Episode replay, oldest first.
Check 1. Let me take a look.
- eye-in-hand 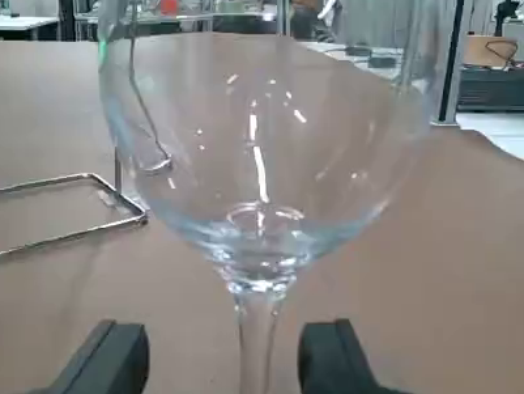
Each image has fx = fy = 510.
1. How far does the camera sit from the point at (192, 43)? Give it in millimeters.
It's about 99 mm away.
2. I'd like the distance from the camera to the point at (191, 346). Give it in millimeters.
The camera is 248 mm from the point at (191, 346).
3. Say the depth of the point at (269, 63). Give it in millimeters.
It's 101 mm away.
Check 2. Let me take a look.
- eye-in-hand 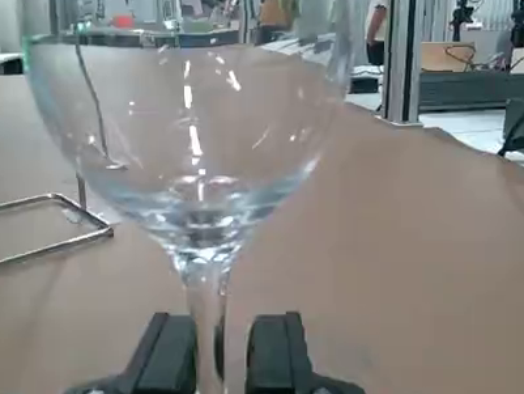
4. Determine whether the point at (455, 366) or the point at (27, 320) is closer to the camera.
The point at (455, 366).
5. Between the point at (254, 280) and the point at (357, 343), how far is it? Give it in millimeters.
Around 83 mm.
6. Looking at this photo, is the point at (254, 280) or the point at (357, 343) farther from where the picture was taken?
The point at (254, 280) is further away.
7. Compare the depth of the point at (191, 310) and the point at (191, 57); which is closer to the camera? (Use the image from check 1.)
The point at (191, 57).
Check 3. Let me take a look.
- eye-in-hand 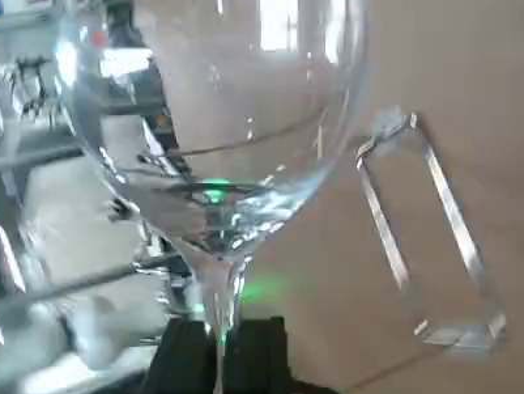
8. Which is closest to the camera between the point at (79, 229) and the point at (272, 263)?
The point at (272, 263) is closer.
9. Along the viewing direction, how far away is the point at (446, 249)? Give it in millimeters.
Maybe 444 mm.
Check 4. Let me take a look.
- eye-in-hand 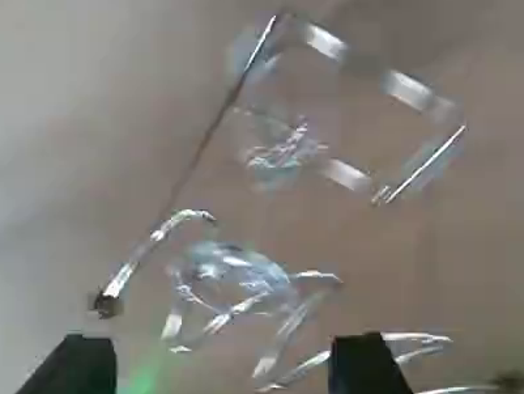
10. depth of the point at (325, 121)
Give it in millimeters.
Estimated at 488 mm.
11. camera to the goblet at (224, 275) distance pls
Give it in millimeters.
The camera is 704 mm from the goblet at (224, 275).
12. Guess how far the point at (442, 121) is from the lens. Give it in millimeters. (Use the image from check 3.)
The camera is 404 mm from the point at (442, 121).
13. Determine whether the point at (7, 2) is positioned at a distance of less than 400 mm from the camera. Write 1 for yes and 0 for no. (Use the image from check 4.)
0
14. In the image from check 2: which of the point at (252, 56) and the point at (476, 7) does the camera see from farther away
The point at (476, 7) is deeper.
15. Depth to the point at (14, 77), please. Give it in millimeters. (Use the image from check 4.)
543 mm, roughly.
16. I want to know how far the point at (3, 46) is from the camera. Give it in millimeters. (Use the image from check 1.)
The point at (3, 46) sits about 1509 mm away.
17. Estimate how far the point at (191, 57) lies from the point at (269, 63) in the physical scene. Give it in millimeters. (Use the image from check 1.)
It comes to 16 mm.
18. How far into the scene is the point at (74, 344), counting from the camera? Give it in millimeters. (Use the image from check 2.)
Looks like 248 mm.
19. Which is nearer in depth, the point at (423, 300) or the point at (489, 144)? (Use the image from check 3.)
the point at (489, 144)
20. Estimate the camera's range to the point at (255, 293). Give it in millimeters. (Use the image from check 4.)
718 mm.
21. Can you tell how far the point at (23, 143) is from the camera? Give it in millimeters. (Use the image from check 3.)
Somewhere near 4621 mm.
